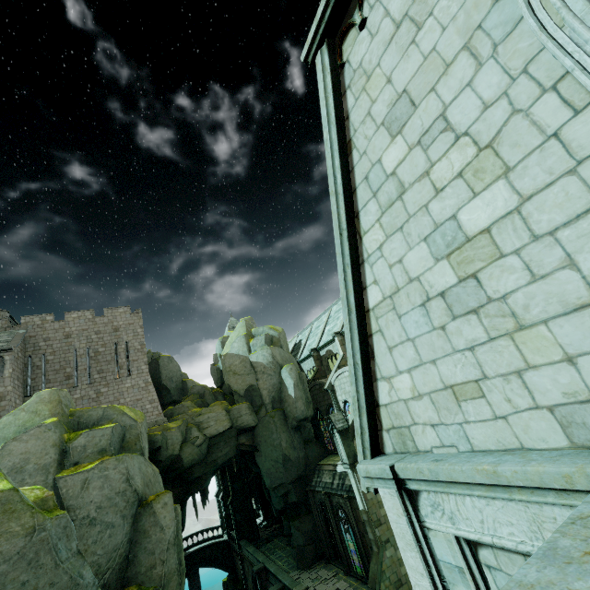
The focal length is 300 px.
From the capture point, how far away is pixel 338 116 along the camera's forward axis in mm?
4441

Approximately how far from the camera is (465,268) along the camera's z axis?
10.2 ft

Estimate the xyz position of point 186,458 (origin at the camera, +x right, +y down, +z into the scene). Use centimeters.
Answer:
(-883, 1334, 2405)

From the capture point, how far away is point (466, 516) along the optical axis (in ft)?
10.3

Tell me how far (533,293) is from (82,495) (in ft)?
62.8

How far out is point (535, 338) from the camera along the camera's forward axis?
8.59 ft

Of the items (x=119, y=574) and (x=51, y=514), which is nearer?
(x=51, y=514)

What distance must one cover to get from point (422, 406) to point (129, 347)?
104 feet

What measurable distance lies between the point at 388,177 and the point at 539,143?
5.42ft

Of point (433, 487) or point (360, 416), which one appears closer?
point (433, 487)

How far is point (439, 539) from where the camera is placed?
345 centimetres

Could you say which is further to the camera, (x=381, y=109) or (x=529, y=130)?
(x=381, y=109)

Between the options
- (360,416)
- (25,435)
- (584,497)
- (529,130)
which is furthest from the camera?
(25,435)

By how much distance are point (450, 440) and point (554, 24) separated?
3968 millimetres

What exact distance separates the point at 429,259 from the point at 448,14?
248 cm

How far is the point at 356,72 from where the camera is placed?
4180 millimetres

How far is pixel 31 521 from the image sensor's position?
833 cm

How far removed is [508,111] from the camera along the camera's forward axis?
2.62m

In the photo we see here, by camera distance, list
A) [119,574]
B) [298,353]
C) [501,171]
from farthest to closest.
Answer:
[298,353] > [119,574] > [501,171]

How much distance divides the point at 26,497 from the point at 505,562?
1261 centimetres

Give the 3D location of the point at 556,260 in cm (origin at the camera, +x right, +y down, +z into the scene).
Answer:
(216, -29, 244)

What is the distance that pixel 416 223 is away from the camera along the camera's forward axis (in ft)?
11.7

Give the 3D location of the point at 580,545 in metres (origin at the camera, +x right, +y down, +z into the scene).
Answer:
(1.30, 1.14, 1.34)
